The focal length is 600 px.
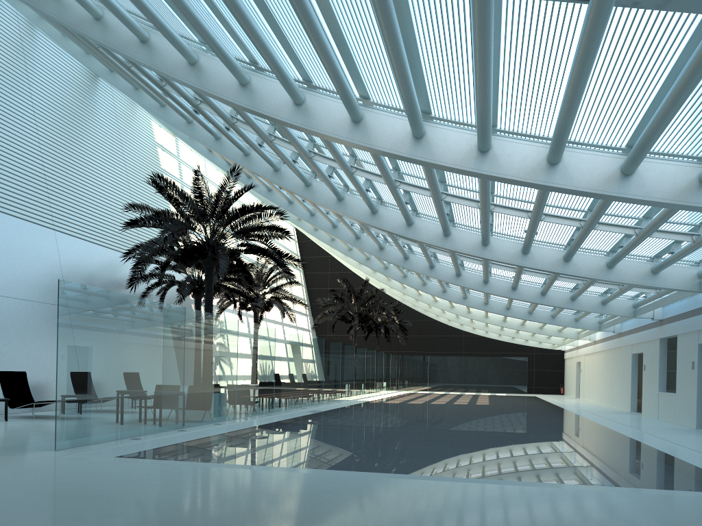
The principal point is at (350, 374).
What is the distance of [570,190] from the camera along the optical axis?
26.6 feet

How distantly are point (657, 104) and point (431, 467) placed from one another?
209 inches

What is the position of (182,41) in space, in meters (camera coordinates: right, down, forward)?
(-2.49, -4.91, 8.82)

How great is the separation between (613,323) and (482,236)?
1138cm

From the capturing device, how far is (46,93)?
2021 cm

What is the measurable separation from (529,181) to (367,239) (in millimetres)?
13281

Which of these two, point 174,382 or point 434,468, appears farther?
point 174,382

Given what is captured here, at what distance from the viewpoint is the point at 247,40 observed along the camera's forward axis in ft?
27.4

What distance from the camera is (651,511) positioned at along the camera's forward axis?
5.90 meters

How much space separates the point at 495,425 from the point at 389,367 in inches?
957

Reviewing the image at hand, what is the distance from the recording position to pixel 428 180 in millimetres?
10474

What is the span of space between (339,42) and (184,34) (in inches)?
136

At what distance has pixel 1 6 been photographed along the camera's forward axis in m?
18.9

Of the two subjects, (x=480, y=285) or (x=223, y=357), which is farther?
(x=480, y=285)

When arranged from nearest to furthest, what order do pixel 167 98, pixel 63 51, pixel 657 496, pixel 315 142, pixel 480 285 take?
1. pixel 657 496
2. pixel 315 142
3. pixel 167 98
4. pixel 480 285
5. pixel 63 51

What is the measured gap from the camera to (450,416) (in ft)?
62.8

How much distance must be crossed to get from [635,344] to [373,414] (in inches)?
427

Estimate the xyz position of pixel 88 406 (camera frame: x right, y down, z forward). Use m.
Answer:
(-4.36, 0.54, 9.91)

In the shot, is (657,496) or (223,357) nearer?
(657,496)

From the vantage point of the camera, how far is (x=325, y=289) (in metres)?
47.3

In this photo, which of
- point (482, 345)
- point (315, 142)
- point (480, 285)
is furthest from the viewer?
point (482, 345)

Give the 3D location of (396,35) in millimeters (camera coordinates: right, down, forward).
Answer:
(458, -3409, 6007)

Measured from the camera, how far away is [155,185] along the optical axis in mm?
16174
